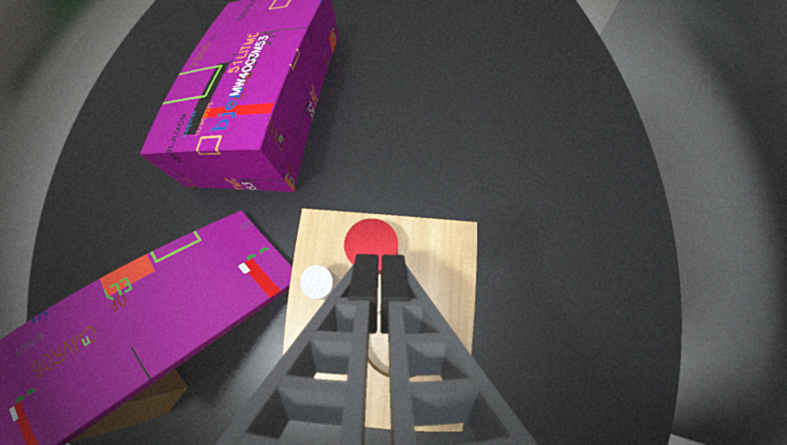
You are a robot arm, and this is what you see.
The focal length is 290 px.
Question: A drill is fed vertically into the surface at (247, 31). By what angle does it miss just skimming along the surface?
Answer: ~90°

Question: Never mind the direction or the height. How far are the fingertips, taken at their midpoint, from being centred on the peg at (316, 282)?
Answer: ~3 cm

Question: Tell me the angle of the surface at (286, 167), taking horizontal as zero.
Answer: ~90°

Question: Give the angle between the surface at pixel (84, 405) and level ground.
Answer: ~40°

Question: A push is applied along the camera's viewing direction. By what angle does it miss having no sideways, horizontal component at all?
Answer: ~17°

